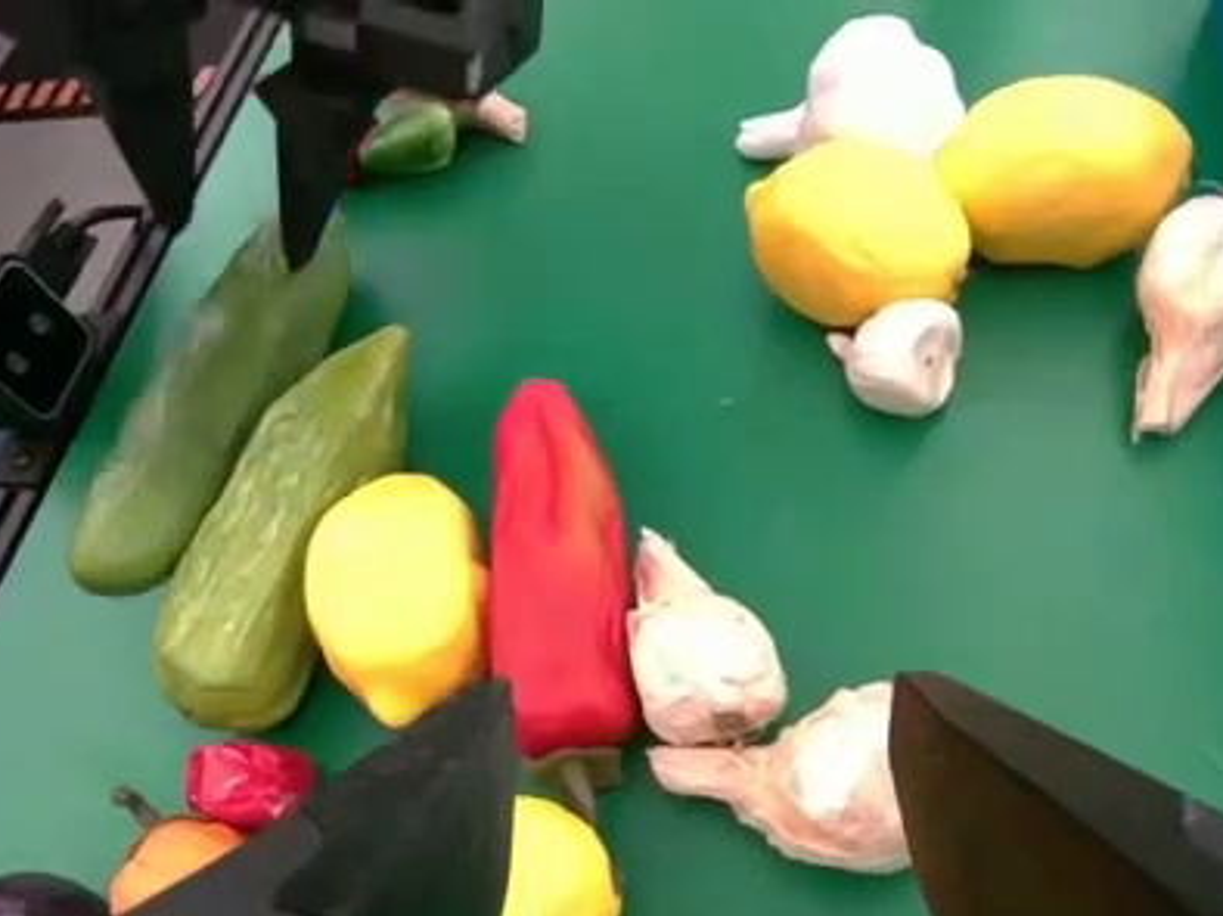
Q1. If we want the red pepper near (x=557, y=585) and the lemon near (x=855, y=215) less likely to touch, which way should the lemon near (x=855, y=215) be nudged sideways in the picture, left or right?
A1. right

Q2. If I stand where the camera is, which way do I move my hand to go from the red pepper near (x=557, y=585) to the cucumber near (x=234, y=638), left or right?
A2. left

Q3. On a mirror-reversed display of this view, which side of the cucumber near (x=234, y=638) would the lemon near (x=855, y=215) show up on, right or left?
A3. left

